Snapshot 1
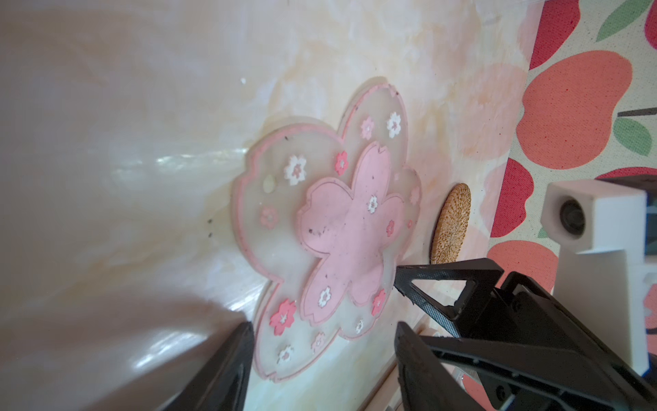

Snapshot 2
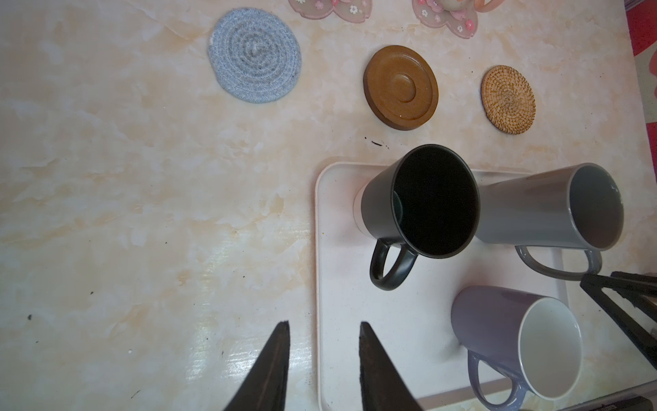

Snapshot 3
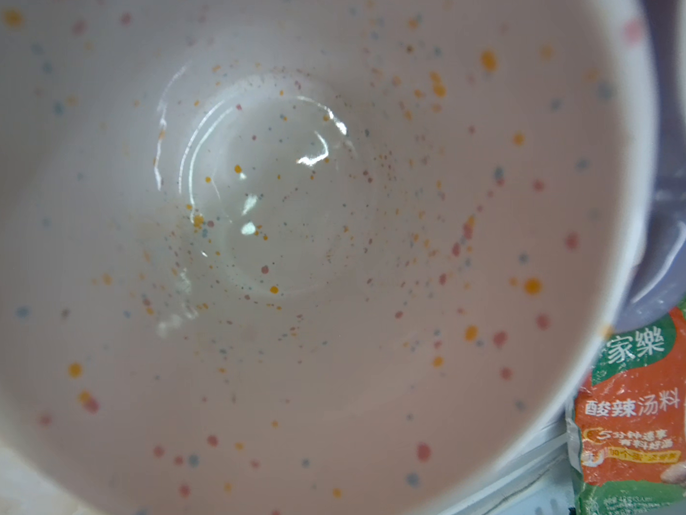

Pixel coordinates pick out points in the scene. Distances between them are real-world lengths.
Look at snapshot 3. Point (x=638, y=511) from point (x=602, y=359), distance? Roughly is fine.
I'd say 105 mm.
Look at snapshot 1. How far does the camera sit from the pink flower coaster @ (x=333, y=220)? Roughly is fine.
Roughly 121 mm from the viewpoint.
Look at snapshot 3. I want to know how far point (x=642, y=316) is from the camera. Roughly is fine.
Around 93 mm.
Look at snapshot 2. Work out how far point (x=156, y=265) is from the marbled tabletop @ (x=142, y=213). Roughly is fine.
Just about 50 mm.
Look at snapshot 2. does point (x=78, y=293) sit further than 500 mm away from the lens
nope
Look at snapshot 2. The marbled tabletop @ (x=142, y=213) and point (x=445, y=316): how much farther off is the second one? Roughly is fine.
By about 69 mm.
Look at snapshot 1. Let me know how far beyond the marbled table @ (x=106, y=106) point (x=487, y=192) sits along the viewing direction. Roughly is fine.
That's about 323 mm.
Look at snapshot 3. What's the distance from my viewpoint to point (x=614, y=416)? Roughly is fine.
The camera is 195 mm from point (x=614, y=416).
